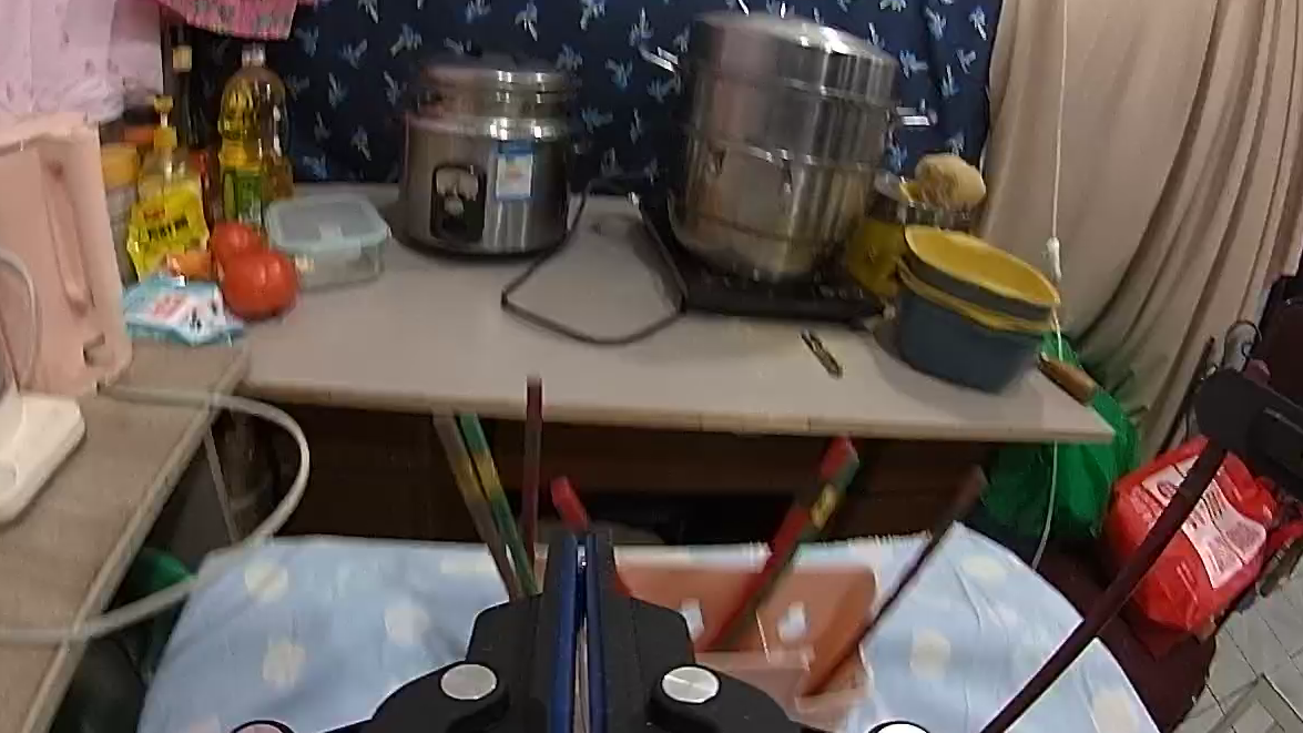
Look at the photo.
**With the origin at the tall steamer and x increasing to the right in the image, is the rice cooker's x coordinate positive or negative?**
negative

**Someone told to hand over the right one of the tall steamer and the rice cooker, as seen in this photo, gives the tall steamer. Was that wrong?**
no

